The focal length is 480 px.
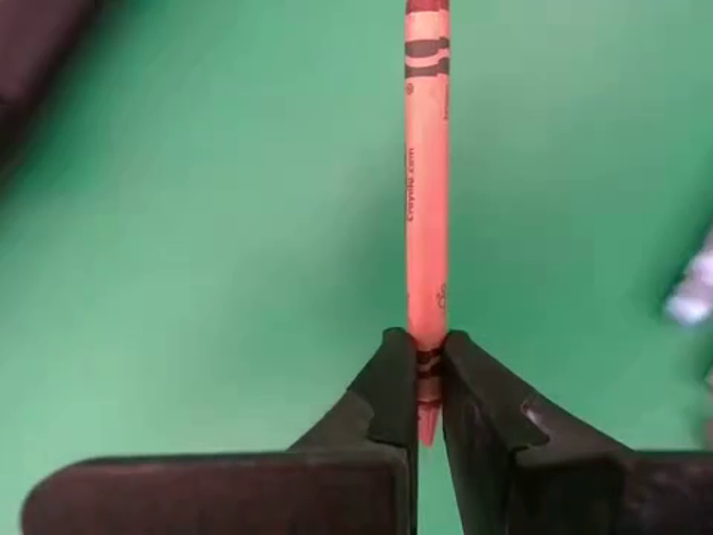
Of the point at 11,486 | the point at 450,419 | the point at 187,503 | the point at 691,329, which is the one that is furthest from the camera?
the point at 11,486

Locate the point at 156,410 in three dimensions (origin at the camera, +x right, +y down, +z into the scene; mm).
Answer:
(-54, 39, 133)

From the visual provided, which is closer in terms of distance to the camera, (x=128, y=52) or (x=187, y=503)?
(x=187, y=503)

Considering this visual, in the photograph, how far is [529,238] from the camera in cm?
11.7

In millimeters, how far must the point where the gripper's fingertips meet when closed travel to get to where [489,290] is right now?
24

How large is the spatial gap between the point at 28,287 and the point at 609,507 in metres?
0.15

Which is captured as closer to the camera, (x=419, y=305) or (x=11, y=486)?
(x=419, y=305)

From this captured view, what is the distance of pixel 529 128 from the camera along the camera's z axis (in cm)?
11.5

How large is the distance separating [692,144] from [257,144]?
10.6cm

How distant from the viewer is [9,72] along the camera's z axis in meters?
0.12

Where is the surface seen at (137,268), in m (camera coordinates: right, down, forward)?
(-0.058, 0.000, 0.131)

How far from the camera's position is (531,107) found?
0.375 ft

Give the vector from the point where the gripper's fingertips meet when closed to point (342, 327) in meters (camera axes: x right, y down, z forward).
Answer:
(-0.020, -0.005, 0.016)

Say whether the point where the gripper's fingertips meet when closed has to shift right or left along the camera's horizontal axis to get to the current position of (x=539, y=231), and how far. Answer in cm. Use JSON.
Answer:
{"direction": "right", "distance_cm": 2.9}

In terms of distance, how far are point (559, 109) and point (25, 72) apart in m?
0.12

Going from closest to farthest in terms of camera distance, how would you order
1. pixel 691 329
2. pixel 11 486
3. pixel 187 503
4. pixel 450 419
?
pixel 187 503, pixel 450 419, pixel 691 329, pixel 11 486

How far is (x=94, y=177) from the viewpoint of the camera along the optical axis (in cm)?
13.1

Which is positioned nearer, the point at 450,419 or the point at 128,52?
the point at 450,419

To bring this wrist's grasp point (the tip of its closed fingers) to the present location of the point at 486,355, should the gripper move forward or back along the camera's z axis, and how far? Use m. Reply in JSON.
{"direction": "back", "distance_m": 0.019}

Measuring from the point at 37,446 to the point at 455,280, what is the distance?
12.5 centimetres

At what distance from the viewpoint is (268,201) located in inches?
4.93

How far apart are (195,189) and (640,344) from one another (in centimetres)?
12.0

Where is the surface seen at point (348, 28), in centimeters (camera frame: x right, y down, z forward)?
(-0.2, -5.9, 11.9)

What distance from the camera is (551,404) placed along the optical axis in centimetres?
6.8

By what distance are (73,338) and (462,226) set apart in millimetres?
109

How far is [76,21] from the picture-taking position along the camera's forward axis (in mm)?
118

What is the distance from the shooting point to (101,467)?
0.118 feet
